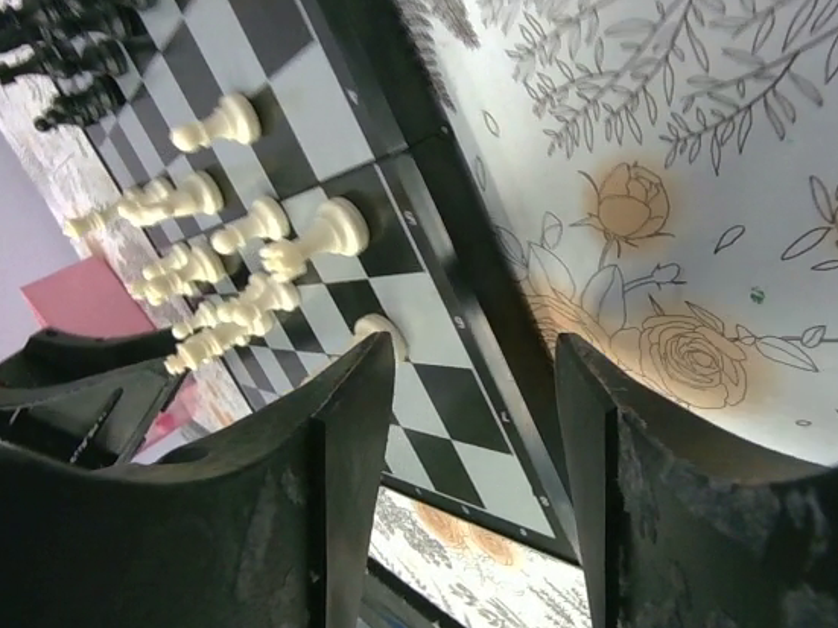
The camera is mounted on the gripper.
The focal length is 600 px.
Where would you grab the white pawn at pixel column 266, row 222, its left or right side, to pull it out toward the nearest side edge of the image? Answer: left
Would the board at pixel column 230, row 28 sit on the right once the photo is rotated through 180 degrees? Answer: yes
